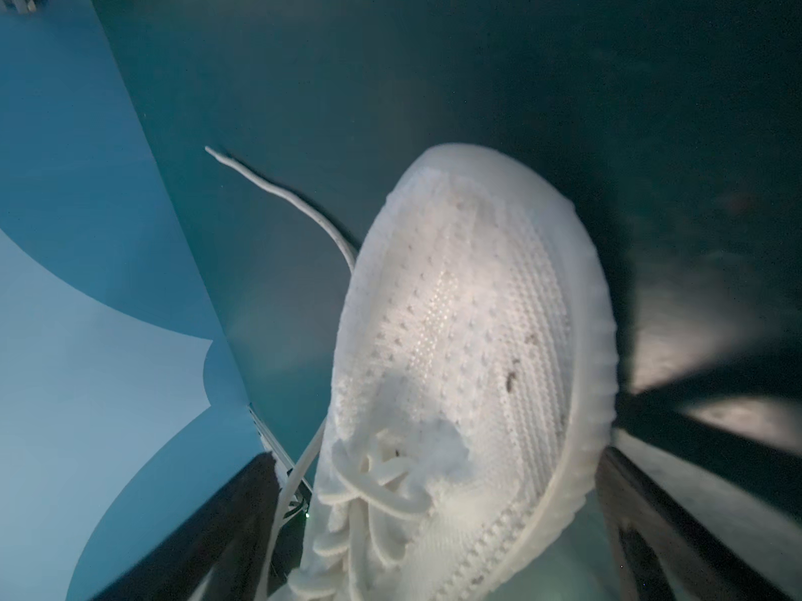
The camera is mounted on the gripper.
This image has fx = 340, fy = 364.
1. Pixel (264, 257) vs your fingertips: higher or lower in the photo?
higher
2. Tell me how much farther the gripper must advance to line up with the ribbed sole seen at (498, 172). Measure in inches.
~1.0 in
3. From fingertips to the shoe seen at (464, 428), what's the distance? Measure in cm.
~1.6 cm
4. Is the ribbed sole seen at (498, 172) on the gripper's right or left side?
right
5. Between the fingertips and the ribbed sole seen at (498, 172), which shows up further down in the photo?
the fingertips
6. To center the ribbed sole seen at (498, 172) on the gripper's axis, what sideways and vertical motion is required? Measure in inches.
0.7 in right; 2.8 in up
